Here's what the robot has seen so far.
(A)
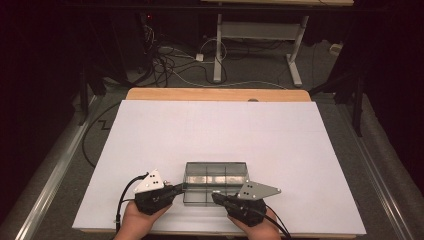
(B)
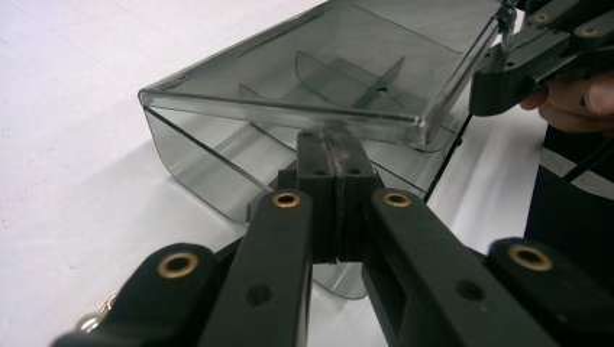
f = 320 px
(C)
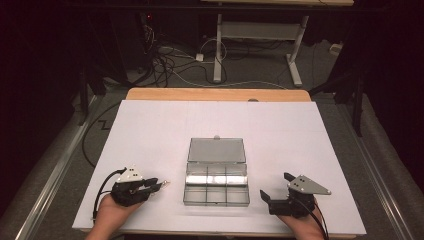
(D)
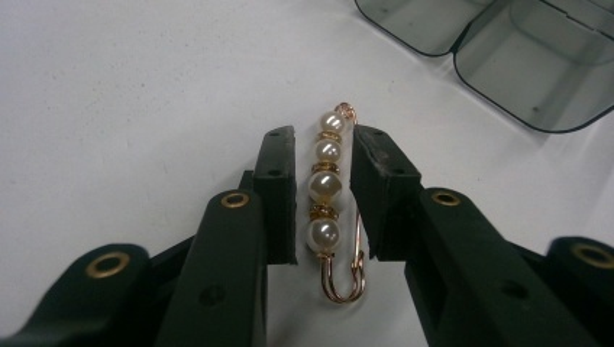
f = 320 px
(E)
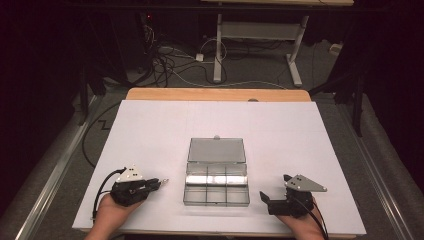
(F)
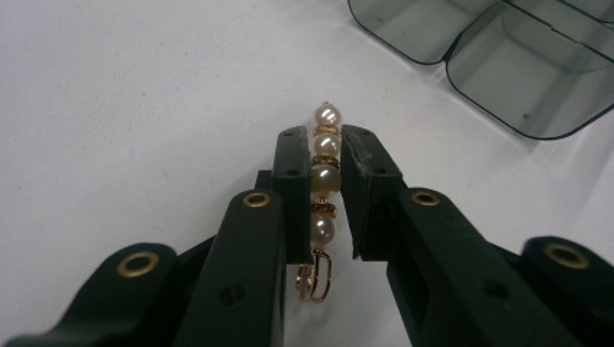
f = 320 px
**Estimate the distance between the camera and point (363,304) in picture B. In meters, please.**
0.142 m

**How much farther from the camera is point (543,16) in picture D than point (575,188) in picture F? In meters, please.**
0.044 m

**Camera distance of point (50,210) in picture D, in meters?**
0.104 m

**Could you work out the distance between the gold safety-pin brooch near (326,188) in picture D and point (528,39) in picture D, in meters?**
0.155 m

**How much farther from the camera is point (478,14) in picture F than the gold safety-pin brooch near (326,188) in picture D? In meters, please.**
0.083 m

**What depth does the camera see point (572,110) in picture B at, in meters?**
0.184 m

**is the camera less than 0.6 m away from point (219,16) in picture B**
yes

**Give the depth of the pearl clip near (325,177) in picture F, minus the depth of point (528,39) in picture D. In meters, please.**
-0.070 m

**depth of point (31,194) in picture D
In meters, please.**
0.106 m

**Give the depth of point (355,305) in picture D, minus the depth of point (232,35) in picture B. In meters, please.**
-0.173 m

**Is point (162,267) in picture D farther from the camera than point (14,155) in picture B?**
no

